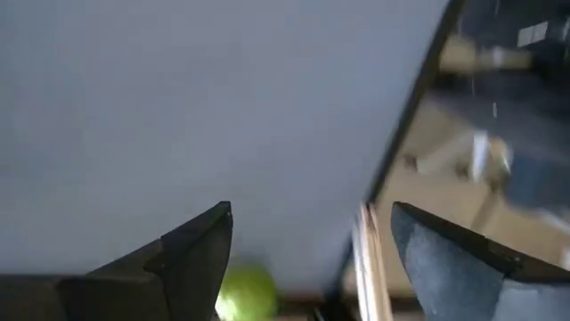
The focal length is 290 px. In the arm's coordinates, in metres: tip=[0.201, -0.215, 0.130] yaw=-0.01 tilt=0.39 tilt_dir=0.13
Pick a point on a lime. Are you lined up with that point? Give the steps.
Lime: at (247, 292)
Where the gripper would land: (236, 140)
Offset right in the picture ≈ -0.004 m
Offset up in the picture ≈ -0.125 m
Picture right, in the arm's axes = (cos(yaw), sin(yaw)) = (cos(-0.01), sin(-0.01)) = (1.000, -0.010)
Picture up, in the arm's axes = (-sin(yaw), cos(yaw)) = (0.010, 1.000)
Move = offset right × picture right + offset up × picture up = -0.004 × (1.000, -0.010) + (-0.125) × (0.010, 1.000) = (-0.005, -0.125) m
Target = tip + move = (0.201, -0.215) + (-0.005, -0.125) = (0.196, -0.340) m
Distance to move = √((-0.005)² + (-0.125)²) = 0.125 m
Lined up (within 0.02 m)? 0.125 ≥ 0.02, so no
